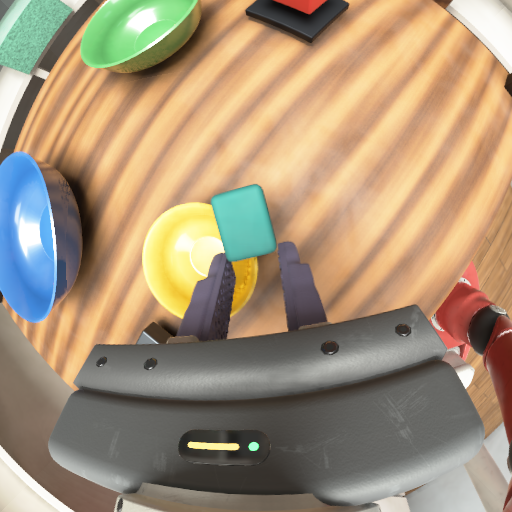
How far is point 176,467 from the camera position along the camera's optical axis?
0.03 meters

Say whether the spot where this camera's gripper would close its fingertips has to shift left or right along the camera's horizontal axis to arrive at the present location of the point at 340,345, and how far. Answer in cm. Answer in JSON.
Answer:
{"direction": "right", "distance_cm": 2.1}

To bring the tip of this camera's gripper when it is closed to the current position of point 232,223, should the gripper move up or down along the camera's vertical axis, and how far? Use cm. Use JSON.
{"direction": "up", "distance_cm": 2.1}

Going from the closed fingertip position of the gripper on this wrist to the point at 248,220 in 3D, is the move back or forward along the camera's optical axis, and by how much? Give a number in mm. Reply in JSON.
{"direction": "back", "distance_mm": 23}

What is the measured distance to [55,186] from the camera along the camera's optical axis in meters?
0.15

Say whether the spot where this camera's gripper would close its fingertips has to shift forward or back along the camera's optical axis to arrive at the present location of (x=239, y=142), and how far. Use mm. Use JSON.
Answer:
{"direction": "forward", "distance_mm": 35}

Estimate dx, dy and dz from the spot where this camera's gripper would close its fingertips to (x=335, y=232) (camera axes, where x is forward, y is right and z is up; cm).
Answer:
(4.1, 6.6, 2.3)

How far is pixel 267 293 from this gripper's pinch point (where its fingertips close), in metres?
0.07

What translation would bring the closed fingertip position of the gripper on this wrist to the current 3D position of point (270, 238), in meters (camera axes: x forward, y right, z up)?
(-0.021, 0.008, 0.013)

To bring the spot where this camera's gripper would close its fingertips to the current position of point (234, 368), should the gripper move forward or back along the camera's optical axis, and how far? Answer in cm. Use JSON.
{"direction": "back", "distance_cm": 9.6}

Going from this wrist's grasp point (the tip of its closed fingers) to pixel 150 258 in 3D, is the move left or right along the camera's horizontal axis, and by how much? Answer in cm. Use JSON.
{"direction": "left", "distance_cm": 8.2}

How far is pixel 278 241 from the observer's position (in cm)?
20.1

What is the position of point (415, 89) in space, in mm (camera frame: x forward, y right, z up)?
(156, 152, 158)

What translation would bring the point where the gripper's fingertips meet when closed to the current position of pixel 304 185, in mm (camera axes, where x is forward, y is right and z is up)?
(36, 40, 61)

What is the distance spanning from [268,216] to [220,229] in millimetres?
27

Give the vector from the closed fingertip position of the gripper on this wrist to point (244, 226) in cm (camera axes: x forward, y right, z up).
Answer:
(-2.2, -0.6, 1.9)

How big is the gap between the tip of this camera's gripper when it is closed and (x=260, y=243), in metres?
0.02

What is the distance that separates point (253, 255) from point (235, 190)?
0.04m

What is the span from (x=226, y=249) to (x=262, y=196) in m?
0.04

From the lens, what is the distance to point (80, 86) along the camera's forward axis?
18.9cm
